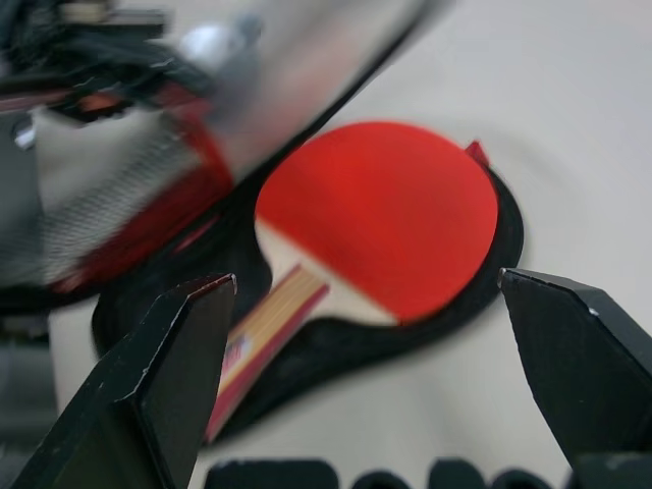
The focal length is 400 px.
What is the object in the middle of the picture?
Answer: A table tennis paddle
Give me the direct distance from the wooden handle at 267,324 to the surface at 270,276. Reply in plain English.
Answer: approx 34 mm
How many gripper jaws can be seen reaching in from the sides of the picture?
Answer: Two
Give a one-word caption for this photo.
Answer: Paddle
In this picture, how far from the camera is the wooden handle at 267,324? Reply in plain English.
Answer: 224 mm, roughly.
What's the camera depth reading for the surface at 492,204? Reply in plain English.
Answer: Close to 252 mm.
